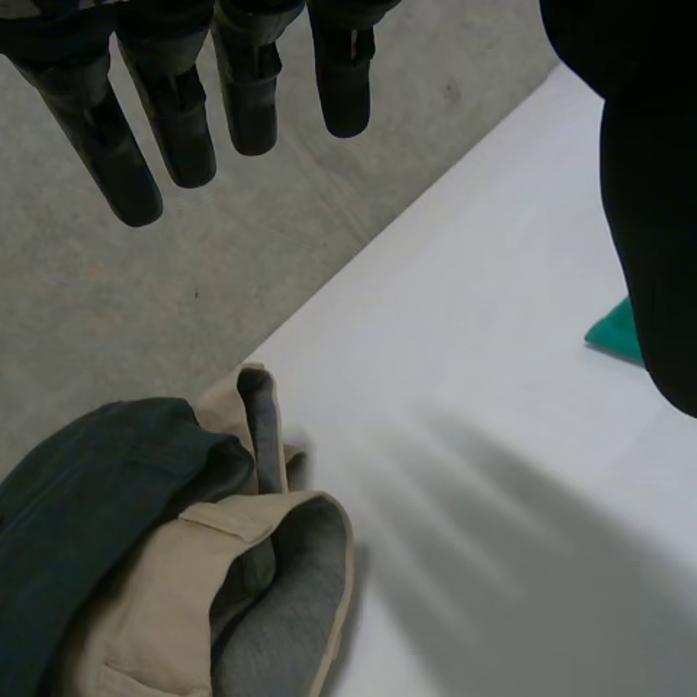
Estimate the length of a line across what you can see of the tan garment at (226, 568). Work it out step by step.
Real span ≈ 9.6 cm
Opposite edges: (156, 530), (341, 631)
Span in pixels = √((341 - 156)² + (631 - 530)²) = 211 px
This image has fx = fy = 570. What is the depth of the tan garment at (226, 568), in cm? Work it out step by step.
Distance = focal length · real span / span in pixels = 570 · 9.6 / 211 = 25.9 cm
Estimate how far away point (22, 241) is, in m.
0.618
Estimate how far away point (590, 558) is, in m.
0.215
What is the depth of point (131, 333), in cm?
67.7
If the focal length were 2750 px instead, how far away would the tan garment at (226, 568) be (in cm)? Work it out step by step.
Distance = focal length · real span / span in pixels = 2750 · 9.6 / 211 = 125.1 cm
